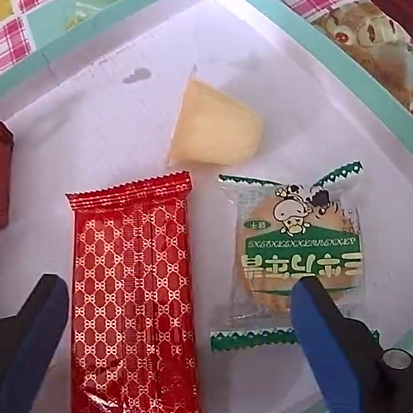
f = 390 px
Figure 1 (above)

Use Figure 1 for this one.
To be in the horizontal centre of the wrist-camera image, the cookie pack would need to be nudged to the left.
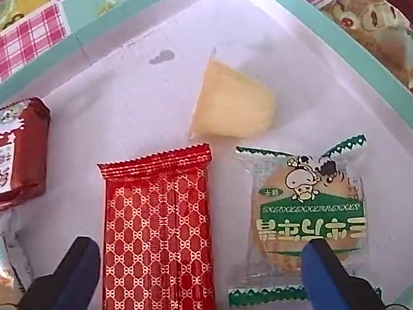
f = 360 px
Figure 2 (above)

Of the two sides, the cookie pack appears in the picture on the right.
